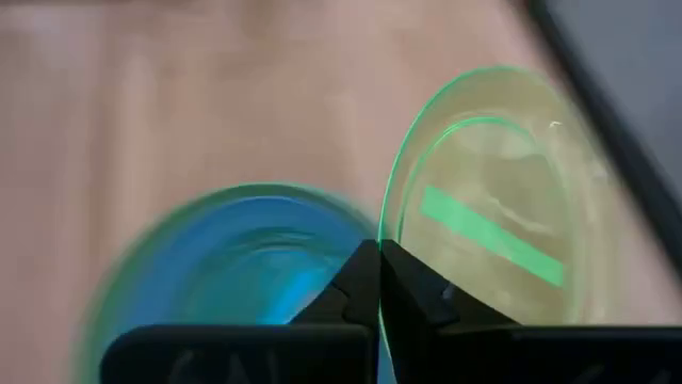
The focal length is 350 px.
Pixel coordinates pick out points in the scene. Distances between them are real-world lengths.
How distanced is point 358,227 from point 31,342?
275 millimetres

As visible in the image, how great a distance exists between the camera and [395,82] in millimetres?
407

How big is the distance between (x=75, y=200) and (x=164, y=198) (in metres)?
0.081

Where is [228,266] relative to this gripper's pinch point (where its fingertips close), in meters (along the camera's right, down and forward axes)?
(-0.108, 0.043, 0.184)

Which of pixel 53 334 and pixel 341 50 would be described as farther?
pixel 341 50

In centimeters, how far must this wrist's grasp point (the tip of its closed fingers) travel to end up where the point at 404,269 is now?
2.7

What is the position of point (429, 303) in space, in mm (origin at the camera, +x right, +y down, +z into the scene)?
(17, 21, 66)

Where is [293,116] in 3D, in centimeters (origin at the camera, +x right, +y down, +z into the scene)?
(-5.3, -8.3, 37.4)

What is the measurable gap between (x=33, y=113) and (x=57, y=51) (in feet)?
0.275

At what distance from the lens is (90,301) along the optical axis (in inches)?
11.24

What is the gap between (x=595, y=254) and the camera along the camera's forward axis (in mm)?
344

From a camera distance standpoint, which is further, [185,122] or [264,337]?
[185,122]

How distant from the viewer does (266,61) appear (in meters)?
0.401

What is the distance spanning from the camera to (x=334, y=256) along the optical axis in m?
0.290

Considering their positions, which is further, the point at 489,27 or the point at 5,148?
the point at 489,27

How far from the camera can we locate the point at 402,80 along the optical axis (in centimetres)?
41.0

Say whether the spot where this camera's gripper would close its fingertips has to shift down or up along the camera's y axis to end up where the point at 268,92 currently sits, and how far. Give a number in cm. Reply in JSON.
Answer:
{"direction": "up", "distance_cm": 13.1}

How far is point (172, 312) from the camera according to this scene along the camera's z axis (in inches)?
11.04

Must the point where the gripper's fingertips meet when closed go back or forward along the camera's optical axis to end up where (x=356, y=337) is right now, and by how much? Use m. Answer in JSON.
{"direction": "back", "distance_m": 0.075}

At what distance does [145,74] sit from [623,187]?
543mm

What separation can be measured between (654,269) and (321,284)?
33.4cm

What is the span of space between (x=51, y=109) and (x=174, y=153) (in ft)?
0.462

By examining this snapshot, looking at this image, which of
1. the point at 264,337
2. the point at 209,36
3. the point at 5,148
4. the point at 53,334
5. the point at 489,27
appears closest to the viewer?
the point at 264,337

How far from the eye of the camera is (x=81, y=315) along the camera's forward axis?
0.281 metres

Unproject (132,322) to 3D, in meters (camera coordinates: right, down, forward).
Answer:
(-0.171, 0.105, 0.279)

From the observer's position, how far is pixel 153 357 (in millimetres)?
36

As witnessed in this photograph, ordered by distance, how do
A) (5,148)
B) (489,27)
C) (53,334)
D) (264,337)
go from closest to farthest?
(264,337) < (53,334) < (5,148) < (489,27)
